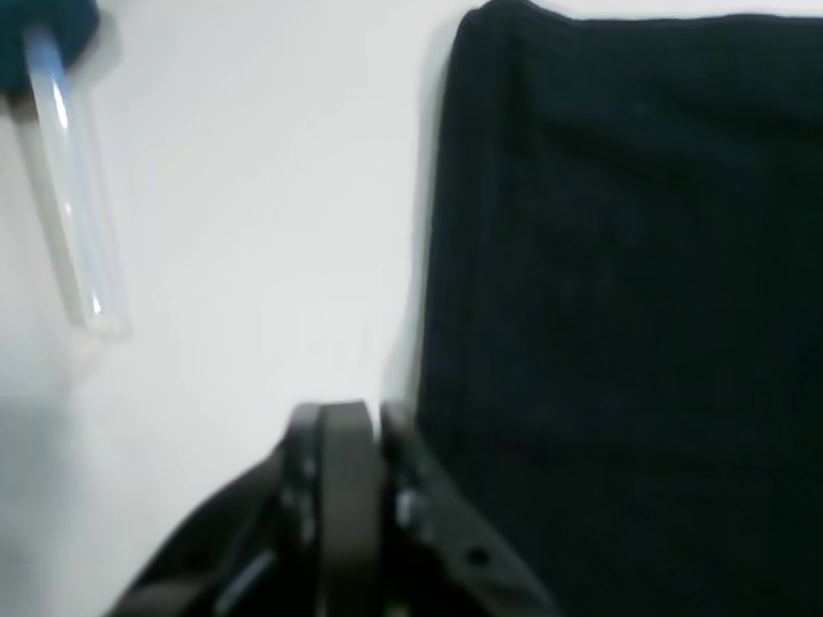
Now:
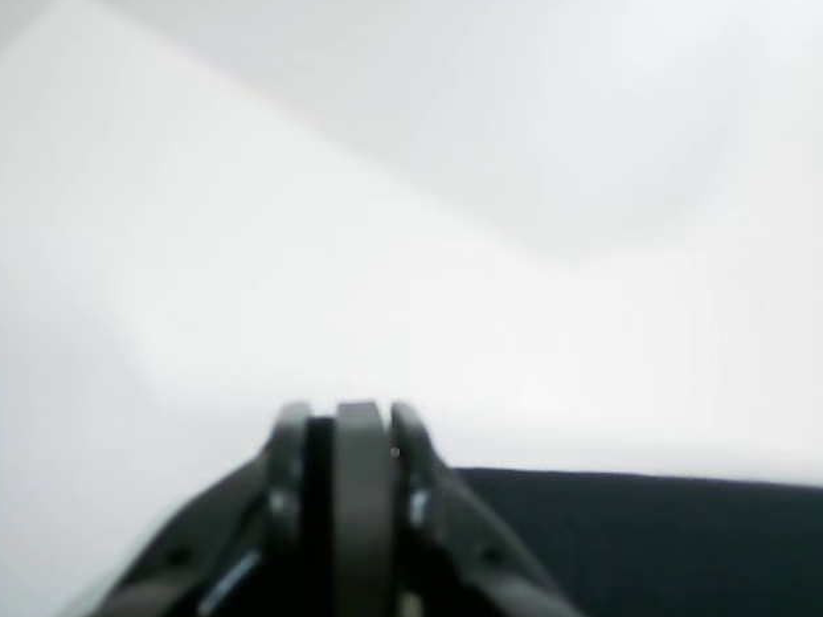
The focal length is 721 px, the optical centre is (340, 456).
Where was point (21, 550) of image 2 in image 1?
[322, 160]
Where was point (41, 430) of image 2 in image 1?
[333, 82]
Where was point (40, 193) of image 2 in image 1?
out of view
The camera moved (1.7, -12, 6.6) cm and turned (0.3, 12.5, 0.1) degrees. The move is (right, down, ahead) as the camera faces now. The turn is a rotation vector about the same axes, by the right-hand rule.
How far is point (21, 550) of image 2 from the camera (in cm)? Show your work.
Same point in image 1: (322, 160)
Lens distortion: small
With the camera's turn undone = (322, 160) rotated by (-0.3, -12.5, -0.1) degrees = (161, 156)
Disparity in y = 156 - 550 = -394 px
Pixels from centre = 156 - 456 = -300 px
Depth = (focal length · move down - pixels from centre · move ahead) / disparity = (721 · (-12) - (-300) · 6.6) / (-394) = (-8652 - (-1980)) / (-394) = -6672 / (-394) = 16.9 cm
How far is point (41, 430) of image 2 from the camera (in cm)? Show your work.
Same point in image 1: (333, 82)
Lens distortion: small
With the camera's turn undone = (333, 82) rotated by (-0.3, -12.5, -0.1) degrees = (172, 77)
Disparity in y = 77 - 430 = -353 px
Pixels from centre = 77 - 456 = -379 px
Depth = (focal length · move down - pixels from centre · move ahead) / disparity = (721 · (-12) - (-379) · 6.6) / (-353) = (-8652 - (-2501.4)) / (-353) = -6150.6 / (-353) = 17.4 cm
